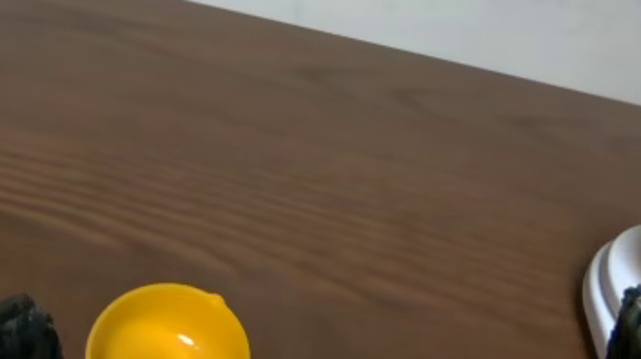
Operator: From the wrist camera, does the bright yellow scoop show up left or right of the gripper? Use a full sentence.
Robot: Relative to my fingers, the bright yellow scoop is on my left.
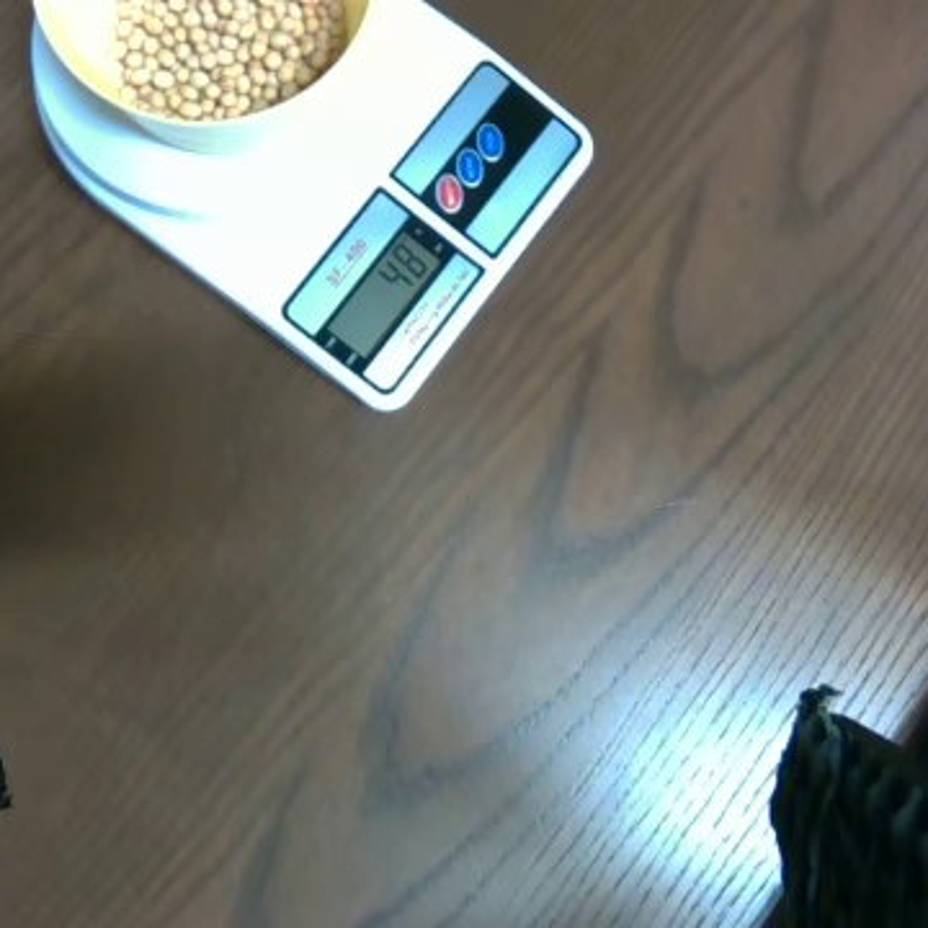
Operator: From the wrist camera, does the scale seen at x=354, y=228 show up left or right of the gripper? Use a full sentence.
Robot: Relative to my fingers, the scale is on my left.
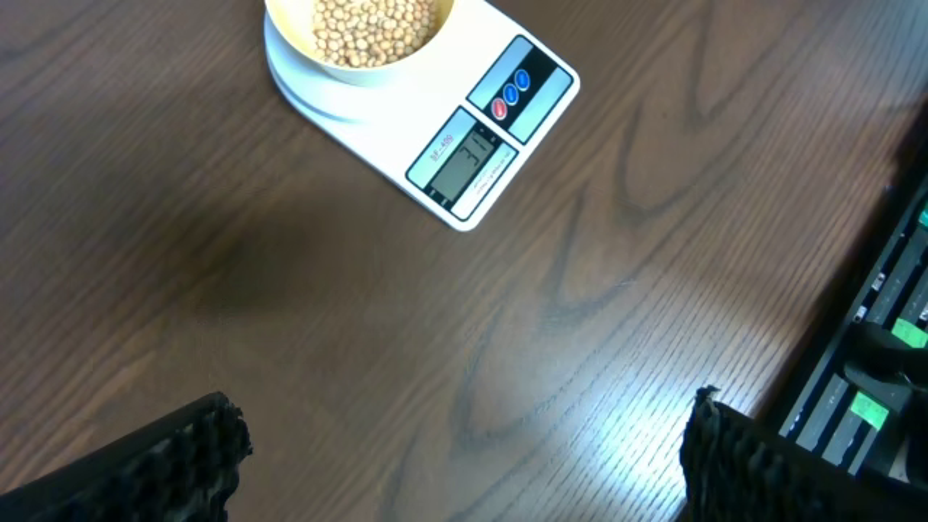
Operator: From the wrist camera, does the scale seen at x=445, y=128 show up left or right of the gripper? Use a full sentence.
Robot: Relative to my fingers, the scale is on my left.
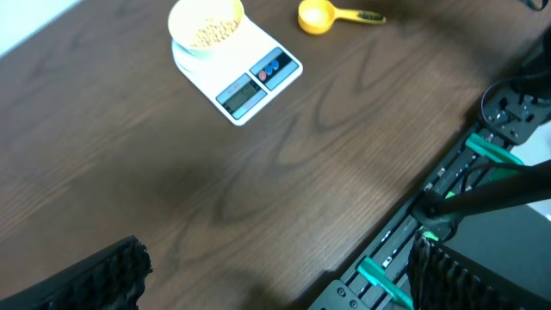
Operator: From the wrist camera, does the scale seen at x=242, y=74 show up left or right of the gripper? Use a full sentence.
Robot: Relative to my fingers, the scale is on my left.
